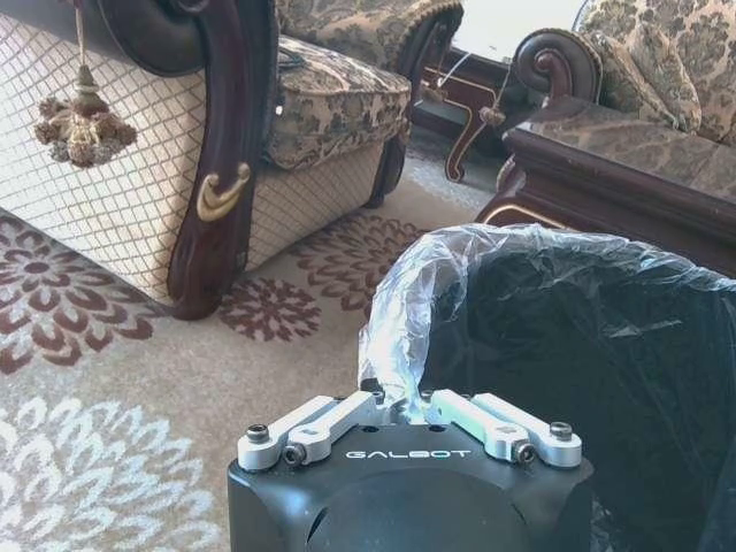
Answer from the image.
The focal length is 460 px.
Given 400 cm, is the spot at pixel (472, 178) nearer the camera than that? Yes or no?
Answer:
Yes.
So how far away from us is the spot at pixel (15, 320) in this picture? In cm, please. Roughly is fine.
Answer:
76 cm.
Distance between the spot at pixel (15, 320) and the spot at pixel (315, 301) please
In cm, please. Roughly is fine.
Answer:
54 cm.
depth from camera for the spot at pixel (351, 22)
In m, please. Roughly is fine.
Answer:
1.18 m.
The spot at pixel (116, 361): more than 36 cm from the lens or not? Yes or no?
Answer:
Yes.
